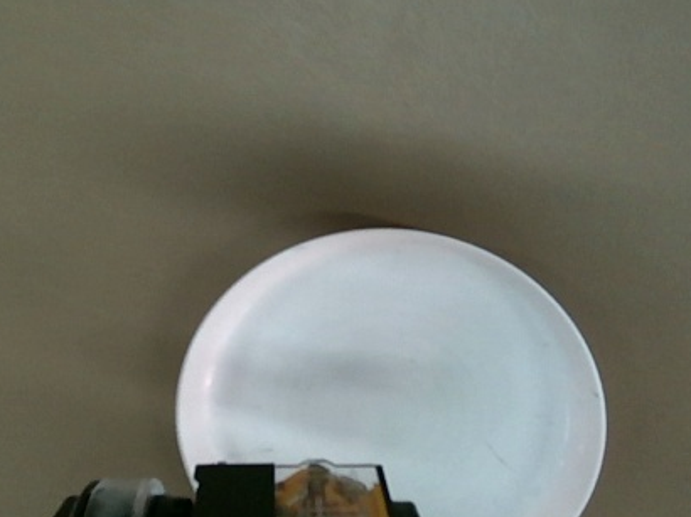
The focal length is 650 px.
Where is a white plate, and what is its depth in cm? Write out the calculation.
Position in the image: (407, 352)
Endpoints: (208, 315), (601, 458)
Size in pixels = sqrt((601 - 208)^2 + (458 - 315)^2) = 418 px
True size ≈ 17.8 cm
Distance = focal length * true size / size in pixels = 650 * 17.8 / 418 = 27.7 cm
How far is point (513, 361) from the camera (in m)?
0.287
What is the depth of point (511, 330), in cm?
28.2
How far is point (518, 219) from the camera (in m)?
0.271
